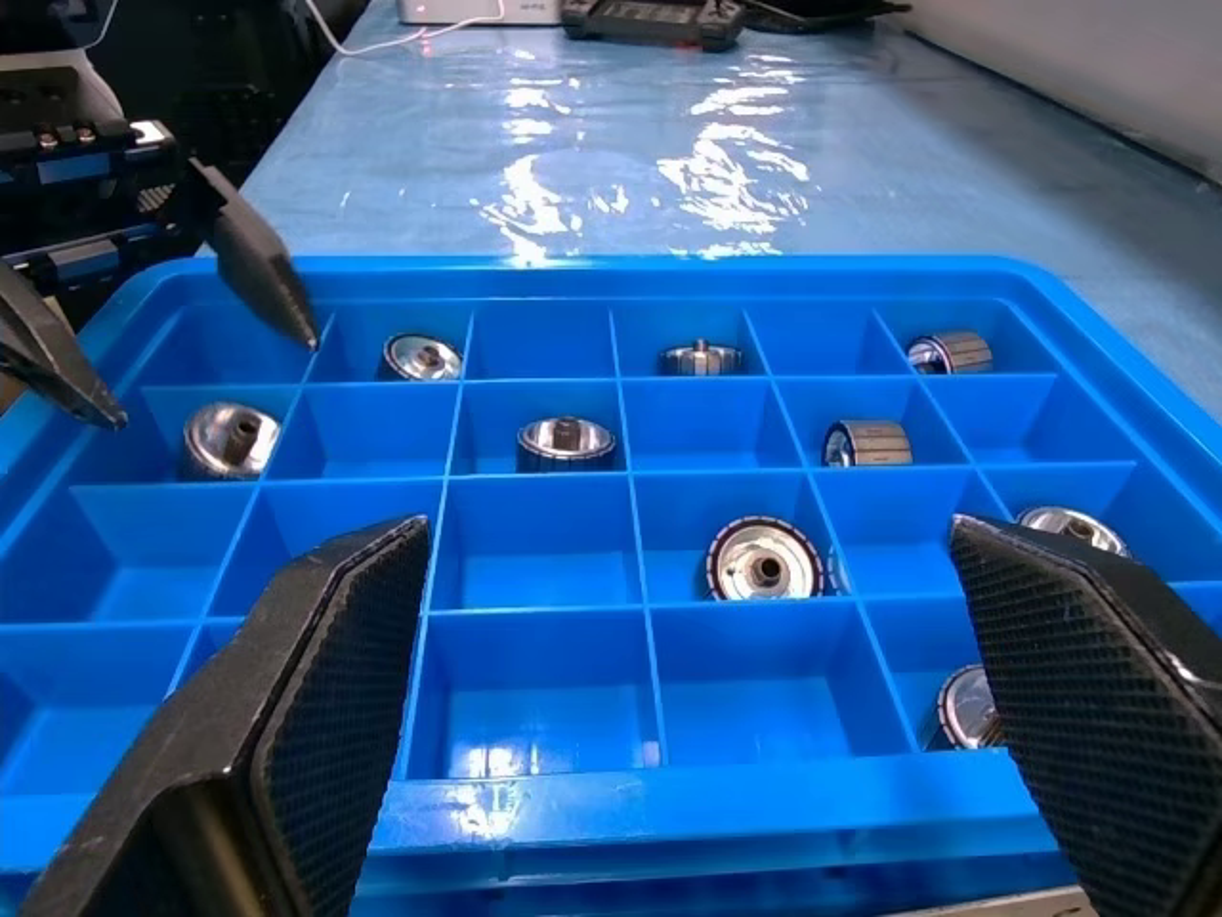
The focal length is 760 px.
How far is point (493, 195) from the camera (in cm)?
48.3
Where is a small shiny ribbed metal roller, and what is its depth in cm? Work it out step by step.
Position in the image: (701, 358)
Edge pixels: (661, 357), (741, 357)
Size in pixels = 741 - 661 = 80 px
Real size: about 3.1 cm
Distance from the camera = focal length * real size / size in pixels = 760 * 3.1 / 80 = 29.4 cm
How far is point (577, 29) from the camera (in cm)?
82.4
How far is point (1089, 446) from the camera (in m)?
0.249
